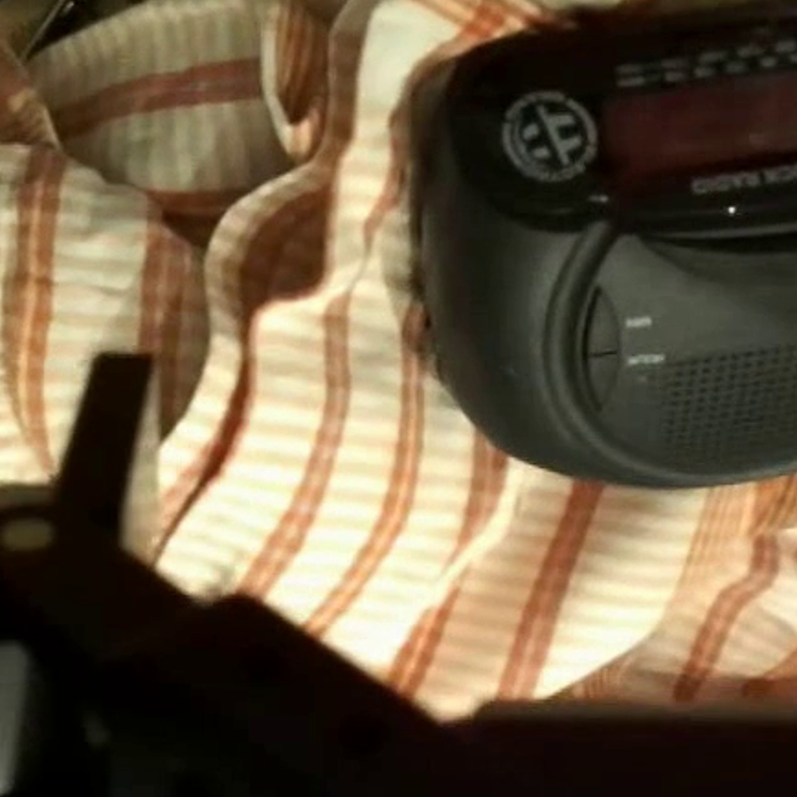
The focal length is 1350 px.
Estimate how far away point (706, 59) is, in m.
0.27
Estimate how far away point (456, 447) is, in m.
0.32
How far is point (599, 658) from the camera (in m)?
0.35
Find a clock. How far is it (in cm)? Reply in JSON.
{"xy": [746, 241], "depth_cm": 26.5}
